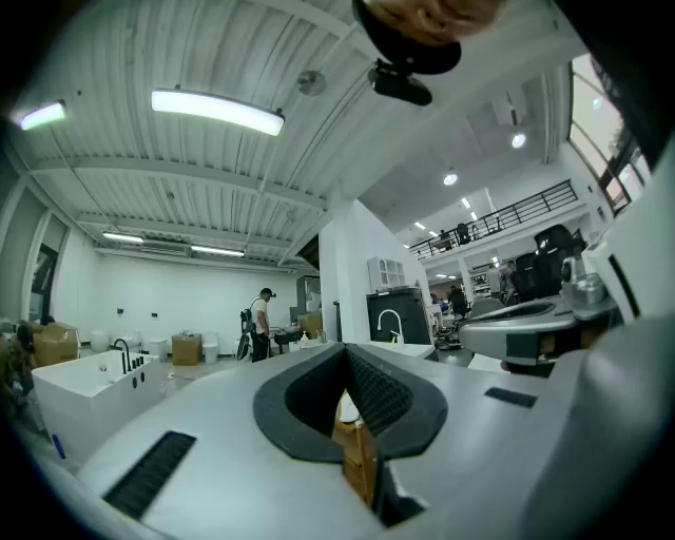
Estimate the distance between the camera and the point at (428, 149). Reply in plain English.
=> The z-distance from the camera to the point at (428, 149) is 3.74 m.
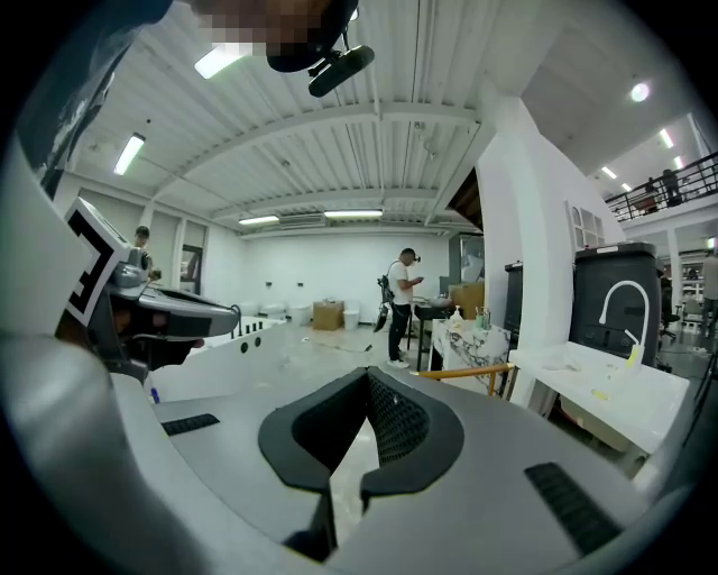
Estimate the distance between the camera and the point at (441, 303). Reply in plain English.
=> The z-distance from the camera to the point at (441, 303) is 1.84 m.
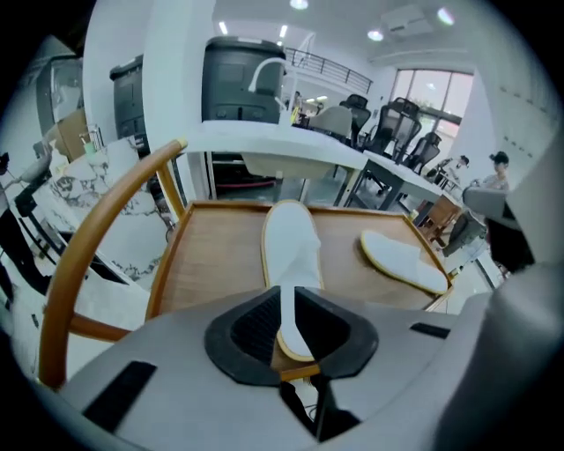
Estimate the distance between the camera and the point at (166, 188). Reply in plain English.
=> The z-distance from the camera to the point at (166, 188) is 0.18 m.
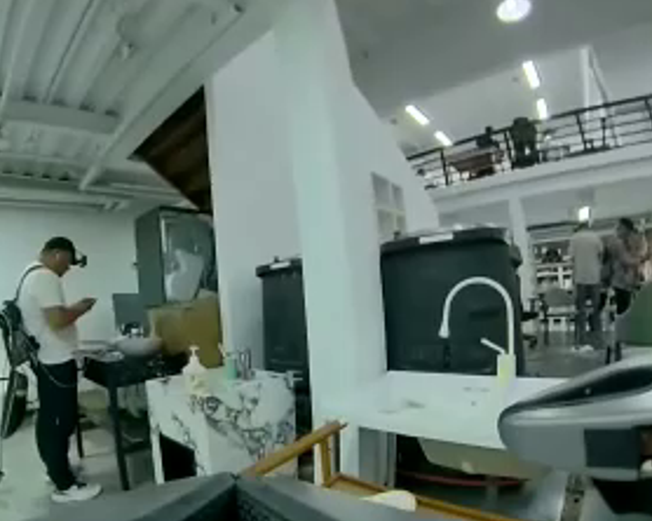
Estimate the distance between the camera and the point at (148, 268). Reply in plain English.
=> The z-distance from the camera to the point at (148, 268) is 2.63 m.
